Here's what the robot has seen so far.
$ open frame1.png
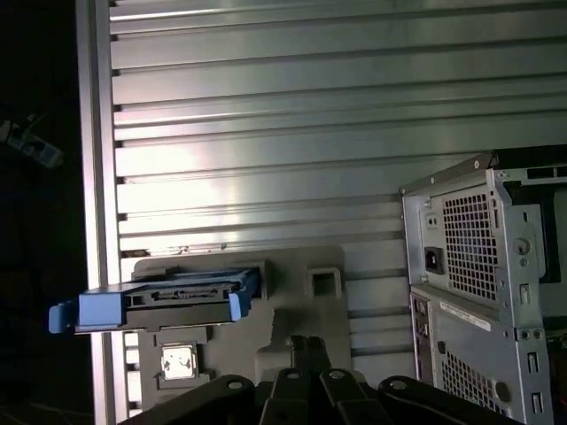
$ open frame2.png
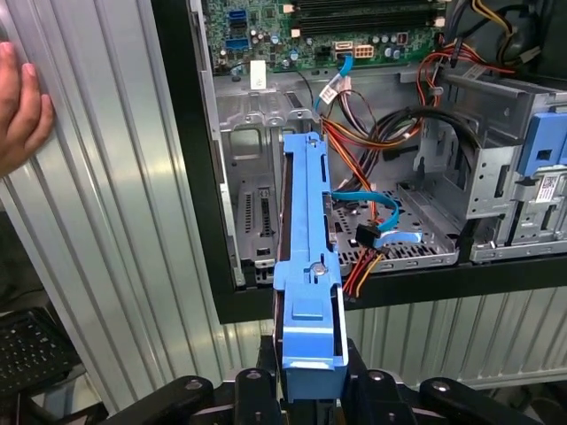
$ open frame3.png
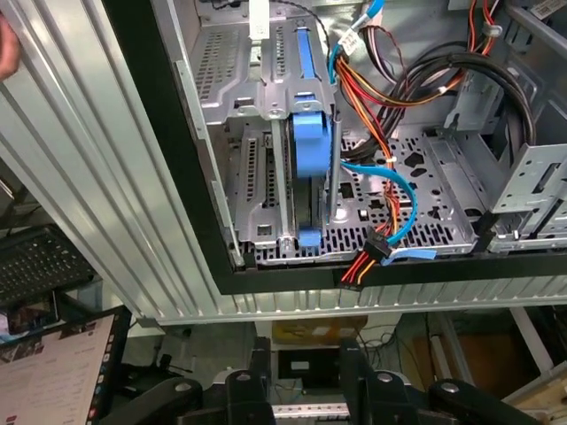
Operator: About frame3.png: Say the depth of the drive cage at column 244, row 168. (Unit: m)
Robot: 0.347m
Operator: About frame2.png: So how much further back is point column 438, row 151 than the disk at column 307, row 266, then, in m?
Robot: 0.234m
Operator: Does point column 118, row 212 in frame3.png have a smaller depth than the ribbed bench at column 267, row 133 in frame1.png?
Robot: No
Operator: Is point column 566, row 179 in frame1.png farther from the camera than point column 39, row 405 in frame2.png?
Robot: No
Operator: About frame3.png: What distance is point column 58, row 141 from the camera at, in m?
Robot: 0.398m
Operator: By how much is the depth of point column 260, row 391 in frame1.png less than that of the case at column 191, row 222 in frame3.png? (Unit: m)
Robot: 0.133m
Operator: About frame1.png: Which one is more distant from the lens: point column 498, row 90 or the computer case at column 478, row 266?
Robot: Point column 498, row 90
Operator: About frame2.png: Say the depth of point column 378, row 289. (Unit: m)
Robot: 0.305m
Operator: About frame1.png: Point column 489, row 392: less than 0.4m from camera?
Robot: Yes
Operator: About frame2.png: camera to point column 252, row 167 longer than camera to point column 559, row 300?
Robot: No
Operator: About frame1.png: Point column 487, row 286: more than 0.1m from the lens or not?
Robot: Yes
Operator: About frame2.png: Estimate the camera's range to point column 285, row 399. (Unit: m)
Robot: 0.130m
